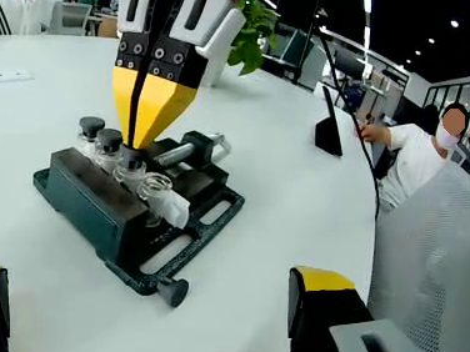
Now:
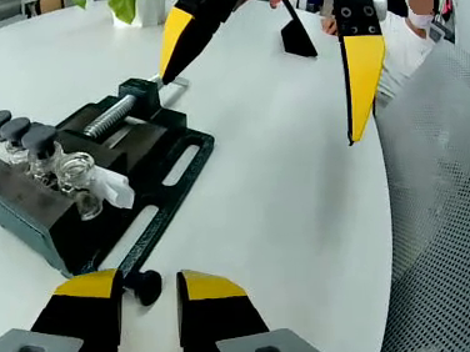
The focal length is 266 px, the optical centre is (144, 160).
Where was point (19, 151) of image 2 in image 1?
[106, 155]
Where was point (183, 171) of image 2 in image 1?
[217, 217]
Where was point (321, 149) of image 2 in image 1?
[325, 233]
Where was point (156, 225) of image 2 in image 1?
[191, 249]
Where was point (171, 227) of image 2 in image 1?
[200, 255]
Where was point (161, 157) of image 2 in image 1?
[205, 201]
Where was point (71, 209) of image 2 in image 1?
[144, 213]
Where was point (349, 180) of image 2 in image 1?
[341, 262]
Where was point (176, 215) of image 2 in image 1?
[206, 247]
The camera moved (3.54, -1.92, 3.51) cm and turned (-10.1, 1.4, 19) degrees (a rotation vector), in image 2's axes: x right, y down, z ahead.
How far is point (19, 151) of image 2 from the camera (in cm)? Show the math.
Match in image 1: (106, 155)
Lens distortion: too large to triangulate
Estimated depth ≈ 13.6 cm
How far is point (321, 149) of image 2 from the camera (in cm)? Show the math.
Match in image 1: (325, 233)
Lens distortion: too large to triangulate
Estimated depth ≈ 20.7 cm
